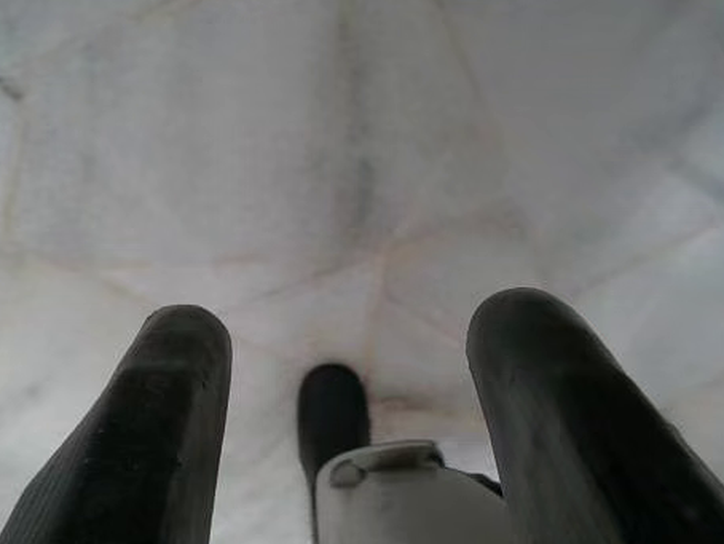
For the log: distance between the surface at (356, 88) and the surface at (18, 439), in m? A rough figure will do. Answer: approx 0.48 metres
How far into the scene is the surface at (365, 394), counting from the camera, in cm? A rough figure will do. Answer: About 63 centimetres.
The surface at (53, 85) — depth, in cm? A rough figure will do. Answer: Roughly 62 centimetres.
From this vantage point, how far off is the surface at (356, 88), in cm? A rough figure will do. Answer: Roughly 65 centimetres from the viewpoint.
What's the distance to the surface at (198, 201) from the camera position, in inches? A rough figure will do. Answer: Depth: 25 inches.
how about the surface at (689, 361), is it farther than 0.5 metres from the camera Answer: Yep.
